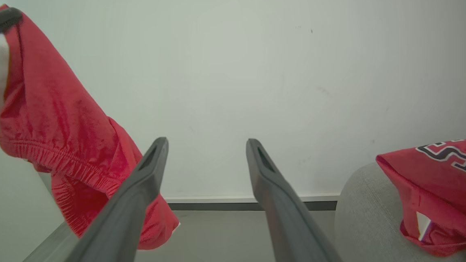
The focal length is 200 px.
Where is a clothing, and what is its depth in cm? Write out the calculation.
Position in the image: (50, 125)
Opposite edges: (8, 154), (84, 89)
Apparent size = √((84 - 8)² + (154 - 89)²) = 100 px
Physical size ≈ 8.6 cm
Distance = focal length × physical size / apparent size = 200 × 8.6 / 100 = 17.2 cm
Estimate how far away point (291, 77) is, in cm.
55.3
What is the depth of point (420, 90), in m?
0.482
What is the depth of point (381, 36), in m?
0.461
